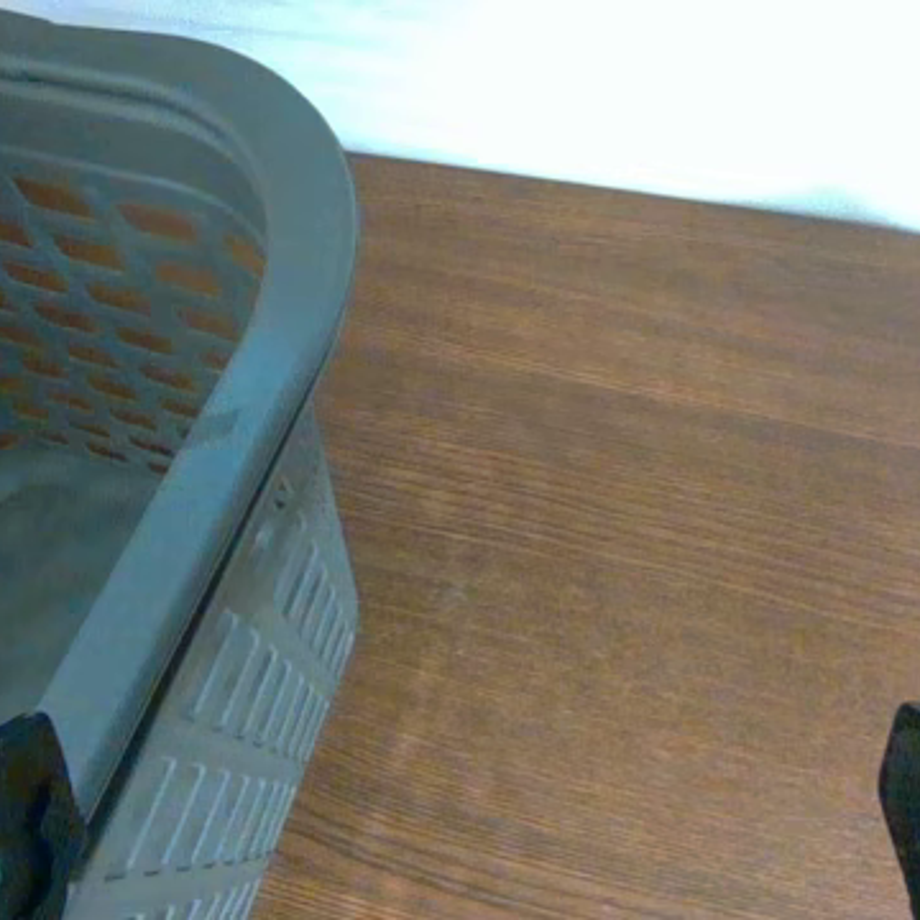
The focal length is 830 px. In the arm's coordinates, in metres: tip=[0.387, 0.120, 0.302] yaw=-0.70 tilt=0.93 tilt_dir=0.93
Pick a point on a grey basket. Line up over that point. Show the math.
Grey basket: at (8, 218)
Spot straight below the gripper: (526, 853)
Gap right in the picture ≈ -0.159 m
Gap up in the picture ≈ 0.178 m
Picture right, in the arm's axes = (cos(yaw), sin(yaw)) = (cos(-0.70), sin(-0.70)) = (0.765, -0.644)
Picture up, in the arm's axes = (-sin(yaw), cos(yaw)) = (0.644, 0.765)
Move = gap right × picture right + gap up × picture up = -0.159 × (0.765, -0.644) + 0.178 × (0.644, 0.765) = (-0.007, 0.239) m
Target = tip + move = (0.387, 0.120) + (-0.007, 0.239) = (0.380, 0.359) m
Distance to move = √((-0.007)² + 0.239²) = 0.239 m
Lined up before the move (within 0.02 m)? 0.239 ≥ 0.02, so no
